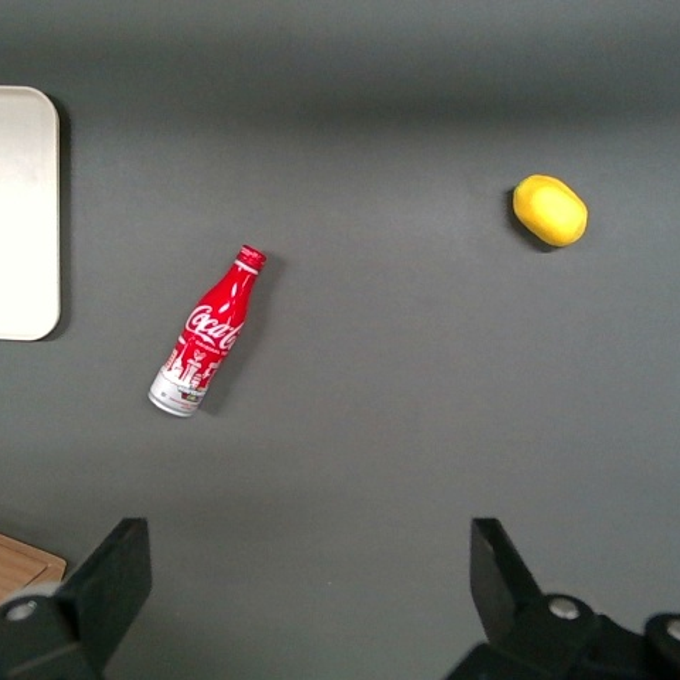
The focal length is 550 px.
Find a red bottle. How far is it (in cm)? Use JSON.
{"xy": [213, 326], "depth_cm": 54.9}
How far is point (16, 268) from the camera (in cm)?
59.1
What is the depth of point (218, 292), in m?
0.556
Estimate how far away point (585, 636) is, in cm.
8.7
